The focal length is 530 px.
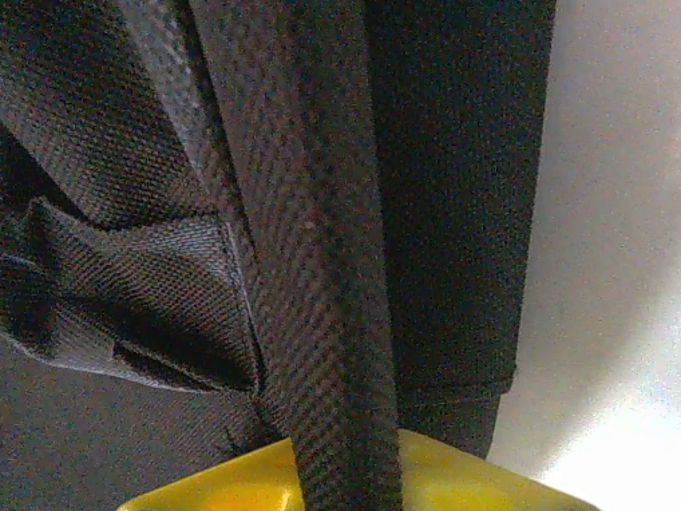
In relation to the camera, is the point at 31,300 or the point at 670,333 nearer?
the point at 670,333

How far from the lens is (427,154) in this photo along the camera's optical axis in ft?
0.30

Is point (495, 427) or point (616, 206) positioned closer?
point (616, 206)

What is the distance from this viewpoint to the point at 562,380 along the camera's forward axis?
0.10 meters

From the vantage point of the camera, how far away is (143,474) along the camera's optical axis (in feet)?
0.54

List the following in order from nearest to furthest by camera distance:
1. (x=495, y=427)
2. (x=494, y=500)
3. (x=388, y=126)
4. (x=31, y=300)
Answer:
1. (x=494, y=500)
2. (x=388, y=126)
3. (x=495, y=427)
4. (x=31, y=300)

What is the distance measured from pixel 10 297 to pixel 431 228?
0.12 metres

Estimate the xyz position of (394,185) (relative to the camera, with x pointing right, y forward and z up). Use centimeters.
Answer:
(0.9, 9.3, 1.2)

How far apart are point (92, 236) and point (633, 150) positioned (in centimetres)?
11.8

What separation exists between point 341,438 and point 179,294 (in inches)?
3.06

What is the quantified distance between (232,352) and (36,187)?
0.07 m

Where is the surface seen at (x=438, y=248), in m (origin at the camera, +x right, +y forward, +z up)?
(0.018, 0.097, 0.001)

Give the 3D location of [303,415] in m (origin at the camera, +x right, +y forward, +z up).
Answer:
(-0.005, 0.064, -0.020)

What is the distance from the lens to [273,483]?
0.07m

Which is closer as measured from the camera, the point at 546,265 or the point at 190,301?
the point at 546,265

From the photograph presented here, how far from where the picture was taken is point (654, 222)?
8.4 centimetres

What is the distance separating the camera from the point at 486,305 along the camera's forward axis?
0.328 ft

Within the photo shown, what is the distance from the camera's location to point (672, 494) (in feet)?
0.31

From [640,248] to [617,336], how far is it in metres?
0.02

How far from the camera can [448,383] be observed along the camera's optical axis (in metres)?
0.11

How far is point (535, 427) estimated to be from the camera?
0.356 feet

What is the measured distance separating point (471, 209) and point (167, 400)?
102mm

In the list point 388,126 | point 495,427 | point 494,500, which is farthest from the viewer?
point 495,427
